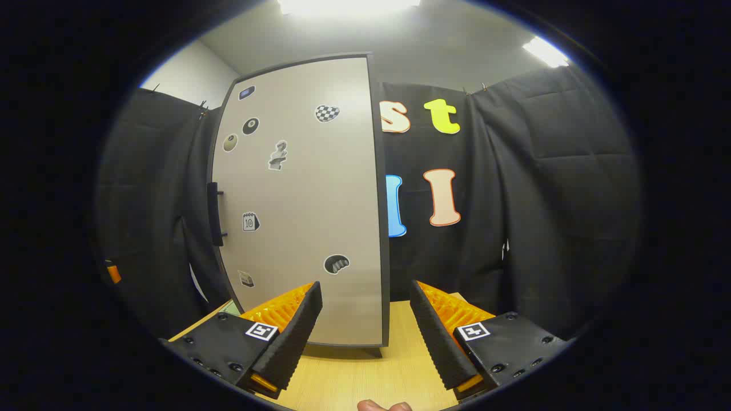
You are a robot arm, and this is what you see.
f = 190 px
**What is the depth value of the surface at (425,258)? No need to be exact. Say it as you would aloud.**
ninety-three centimetres

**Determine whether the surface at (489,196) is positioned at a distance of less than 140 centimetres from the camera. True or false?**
true

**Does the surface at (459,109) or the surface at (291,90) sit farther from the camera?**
the surface at (459,109)

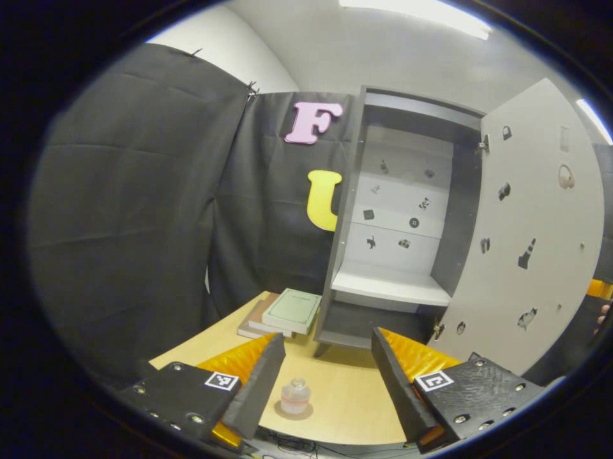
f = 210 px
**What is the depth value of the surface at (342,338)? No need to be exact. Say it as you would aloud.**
fifty-seven centimetres

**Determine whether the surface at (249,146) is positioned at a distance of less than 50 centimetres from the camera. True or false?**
false

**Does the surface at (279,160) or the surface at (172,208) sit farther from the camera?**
the surface at (279,160)

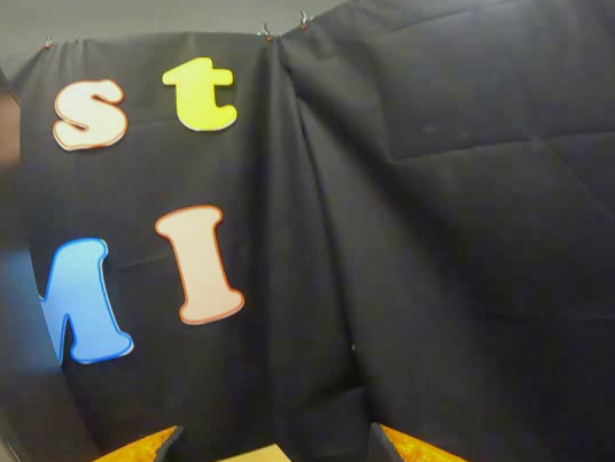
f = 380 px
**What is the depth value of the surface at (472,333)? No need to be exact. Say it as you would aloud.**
sixty-five centimetres

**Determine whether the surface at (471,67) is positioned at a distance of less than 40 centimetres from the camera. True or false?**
false

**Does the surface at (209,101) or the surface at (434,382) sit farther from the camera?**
the surface at (209,101)

